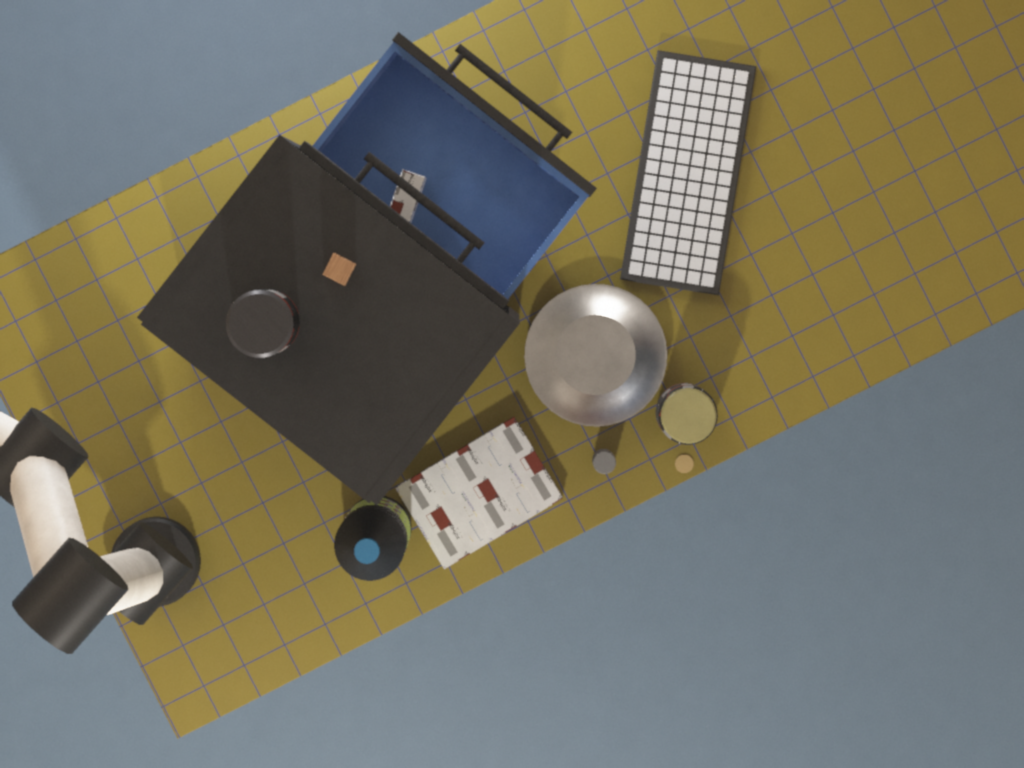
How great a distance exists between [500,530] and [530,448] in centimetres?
11.4

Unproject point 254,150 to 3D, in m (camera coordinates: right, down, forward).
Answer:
(-0.335, -0.304, 3.998)

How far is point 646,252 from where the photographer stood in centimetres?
398.9

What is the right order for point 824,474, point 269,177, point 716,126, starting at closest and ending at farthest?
point 269,177 < point 716,126 < point 824,474

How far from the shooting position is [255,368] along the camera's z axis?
3471 mm

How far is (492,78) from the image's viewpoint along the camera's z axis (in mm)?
3617

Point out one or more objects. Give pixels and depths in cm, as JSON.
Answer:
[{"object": "can", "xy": [262, 323], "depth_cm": 335.9}, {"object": "bottle", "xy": [373, 539], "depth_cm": 372.3}]

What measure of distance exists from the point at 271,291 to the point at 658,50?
81.7 centimetres

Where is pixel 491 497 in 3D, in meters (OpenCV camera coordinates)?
(-0.027, 0.147, 3.990)

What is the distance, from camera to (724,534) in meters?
4.680

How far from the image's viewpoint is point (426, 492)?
399.0cm

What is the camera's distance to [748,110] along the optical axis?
398.2 centimetres

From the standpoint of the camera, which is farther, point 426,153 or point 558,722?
point 558,722

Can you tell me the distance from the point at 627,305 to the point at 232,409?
533 mm

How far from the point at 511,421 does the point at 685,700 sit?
2.853 ft

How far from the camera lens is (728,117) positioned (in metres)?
3.980

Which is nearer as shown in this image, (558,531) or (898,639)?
(558,531)

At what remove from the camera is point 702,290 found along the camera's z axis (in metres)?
3.991
